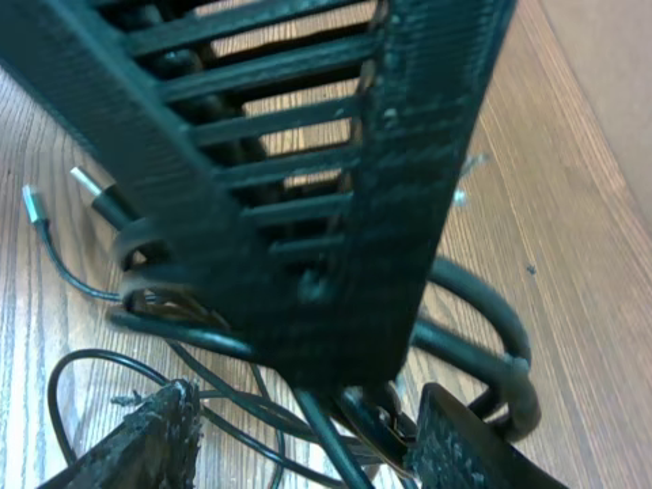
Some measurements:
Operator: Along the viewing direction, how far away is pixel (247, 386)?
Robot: Around 12.4 in.
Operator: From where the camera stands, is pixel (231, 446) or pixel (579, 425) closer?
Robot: It looks like pixel (231, 446) is nearer.
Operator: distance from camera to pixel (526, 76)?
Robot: Somewhere near 22.4 in.
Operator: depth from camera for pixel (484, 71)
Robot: 1.5 in, roughly.
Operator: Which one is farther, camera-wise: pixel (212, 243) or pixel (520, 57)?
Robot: Pixel (520, 57).
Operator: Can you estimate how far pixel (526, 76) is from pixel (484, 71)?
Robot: That's roughly 24.3 in.
